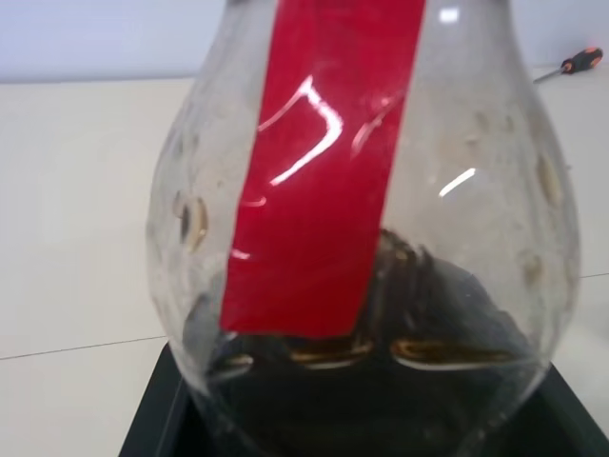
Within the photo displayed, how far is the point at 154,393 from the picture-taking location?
6.6cm

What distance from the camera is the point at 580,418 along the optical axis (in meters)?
0.062

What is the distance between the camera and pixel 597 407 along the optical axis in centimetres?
13.7

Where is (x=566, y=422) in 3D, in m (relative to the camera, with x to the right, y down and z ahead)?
(0.044, 0.032, 0.062)

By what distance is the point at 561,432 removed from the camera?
6.2 cm

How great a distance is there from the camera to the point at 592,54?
466 millimetres

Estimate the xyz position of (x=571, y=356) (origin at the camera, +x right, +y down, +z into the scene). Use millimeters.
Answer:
(110, 52, 152)

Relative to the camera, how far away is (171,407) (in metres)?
0.062

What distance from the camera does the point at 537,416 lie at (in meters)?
0.067

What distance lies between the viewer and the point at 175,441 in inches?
2.30

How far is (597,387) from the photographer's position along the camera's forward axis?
142mm

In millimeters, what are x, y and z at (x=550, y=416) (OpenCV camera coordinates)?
(43, 32, 64)
